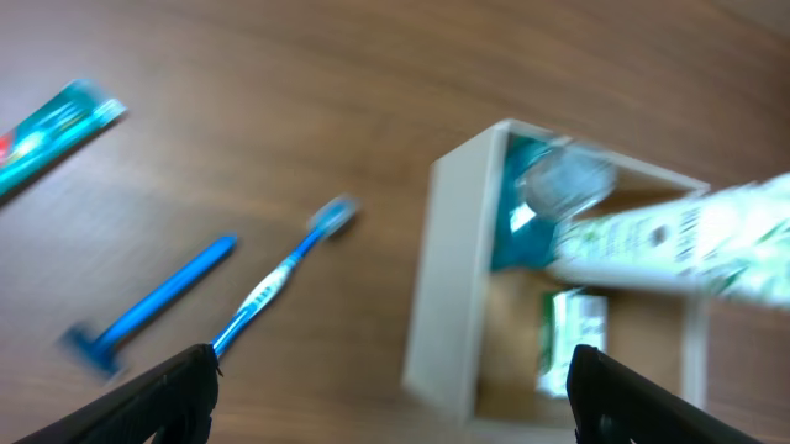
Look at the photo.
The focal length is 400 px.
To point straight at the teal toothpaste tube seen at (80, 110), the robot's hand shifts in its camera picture up.
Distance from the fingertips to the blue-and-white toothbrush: 8 inches.
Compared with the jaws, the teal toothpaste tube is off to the left.
